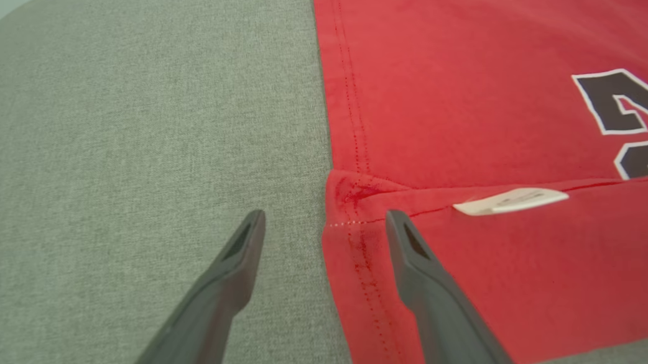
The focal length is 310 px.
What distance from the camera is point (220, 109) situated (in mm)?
169

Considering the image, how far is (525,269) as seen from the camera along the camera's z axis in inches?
4.59

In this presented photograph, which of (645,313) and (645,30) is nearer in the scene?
(645,313)

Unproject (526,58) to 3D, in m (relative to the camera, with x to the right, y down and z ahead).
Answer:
(0.119, -0.073, 0.177)

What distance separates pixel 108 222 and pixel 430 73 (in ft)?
0.613

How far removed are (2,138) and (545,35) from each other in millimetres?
341

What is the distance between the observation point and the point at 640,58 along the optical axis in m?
0.169

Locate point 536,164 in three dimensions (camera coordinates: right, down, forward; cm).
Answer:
(10.4, -0.9, 14.8)

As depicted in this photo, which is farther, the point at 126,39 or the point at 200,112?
the point at 126,39

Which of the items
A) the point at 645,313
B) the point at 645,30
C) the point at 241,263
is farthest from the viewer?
the point at 645,30

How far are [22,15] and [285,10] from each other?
238 millimetres

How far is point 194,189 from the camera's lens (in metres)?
0.148

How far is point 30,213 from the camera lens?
150mm

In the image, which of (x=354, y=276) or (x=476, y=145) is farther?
(x=476, y=145)

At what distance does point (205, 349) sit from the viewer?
0.212 ft

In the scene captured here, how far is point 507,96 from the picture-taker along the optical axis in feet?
0.547

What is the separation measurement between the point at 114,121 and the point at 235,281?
0.147 meters

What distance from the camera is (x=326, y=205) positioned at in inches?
5.39

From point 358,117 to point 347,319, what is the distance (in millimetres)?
96

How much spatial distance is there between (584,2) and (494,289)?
0.208 m

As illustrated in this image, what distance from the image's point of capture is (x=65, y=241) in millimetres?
141

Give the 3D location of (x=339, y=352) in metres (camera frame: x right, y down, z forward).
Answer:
(0.006, 0.068, 0.119)

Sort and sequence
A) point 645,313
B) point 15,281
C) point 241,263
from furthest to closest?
point 15,281
point 645,313
point 241,263
